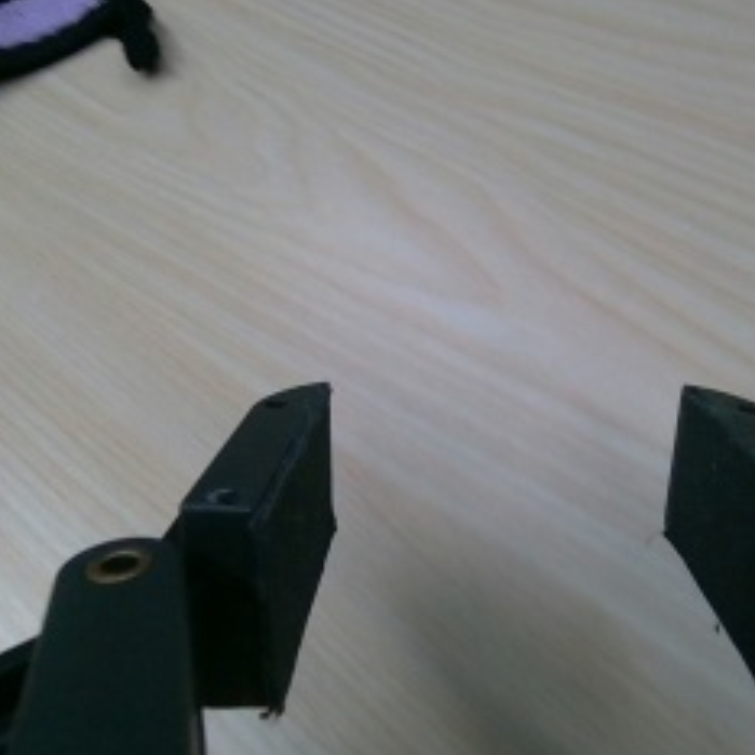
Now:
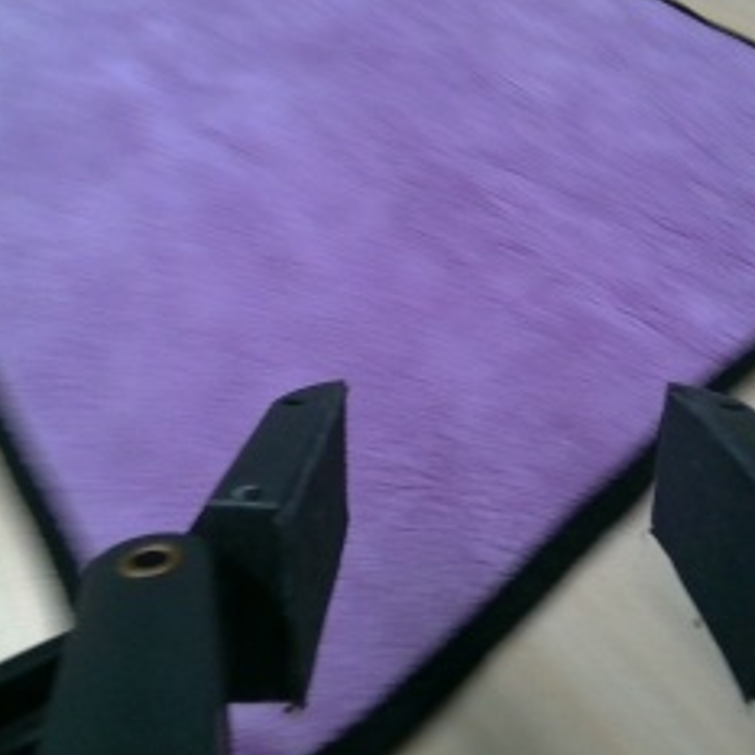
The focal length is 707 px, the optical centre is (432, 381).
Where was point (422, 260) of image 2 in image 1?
[122, 285]
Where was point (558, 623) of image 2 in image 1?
[292, 737]
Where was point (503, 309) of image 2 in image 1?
[221, 330]
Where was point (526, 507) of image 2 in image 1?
hidden
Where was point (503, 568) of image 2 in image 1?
hidden
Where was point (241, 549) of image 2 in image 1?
on the gripper
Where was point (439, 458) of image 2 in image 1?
hidden
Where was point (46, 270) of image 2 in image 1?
out of view
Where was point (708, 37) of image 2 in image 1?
out of view
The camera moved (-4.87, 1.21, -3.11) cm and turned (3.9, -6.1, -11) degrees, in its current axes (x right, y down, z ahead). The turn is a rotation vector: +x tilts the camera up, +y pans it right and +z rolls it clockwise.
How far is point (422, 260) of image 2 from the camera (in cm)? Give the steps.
Same point in image 1: (122, 285)
Lens distortion: small
Without the rotation = (122, 285) rotated by (-3.9, 6.1, 11) degrees = (228, 289)
Parallax in x = 228 - 422 = -194 px
Pixels from centre = 228 - 432 = -204 px
Depth = (focal length * move right - pixels from centre * move ahead) / parallax = (707 * (-4.87) - (-204) * (-3.11)) / (-194) = (-3443.09 - 634.44) / (-194) = -4077.53 / (-194) = 21.0 cm
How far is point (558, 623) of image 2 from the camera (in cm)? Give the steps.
Same point in image 1: (292, 737)
Lens distortion: small
Without the rotation = (292, 737) rotated by (-3.9, 6.1, 11) degrees = (294, 764)
Parallax in x = 294 - 558 = -264 px
Pixels from centre = 294 - 432 = -138 px
Depth = (focal length * move right - pixels from centre * move ahead) / parallax = (707 * (-4.87) - (-138) * (-3.11)) / (-264) = (-3443.09 - 429.18) / (-264) = -3872.27 / (-264) = 14.7 cm
